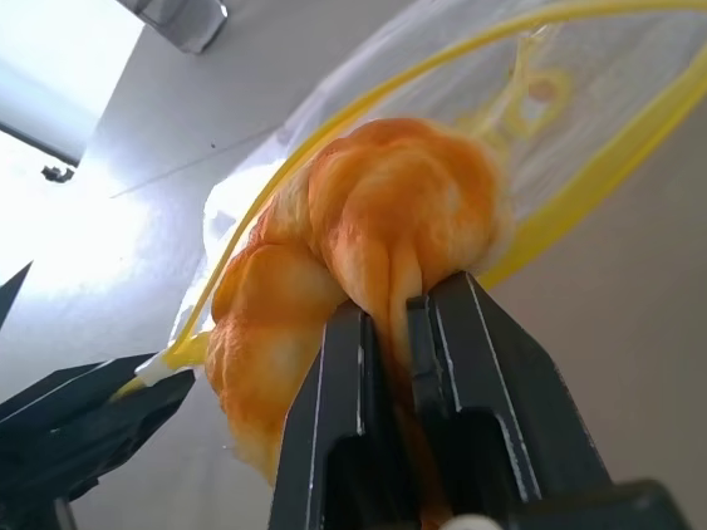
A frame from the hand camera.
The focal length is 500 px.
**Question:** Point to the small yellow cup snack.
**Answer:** I can't spot any small yellow cup snack.

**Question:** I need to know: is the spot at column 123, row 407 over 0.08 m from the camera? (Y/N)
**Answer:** Y

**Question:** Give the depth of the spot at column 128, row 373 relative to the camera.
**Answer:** 0.154 m

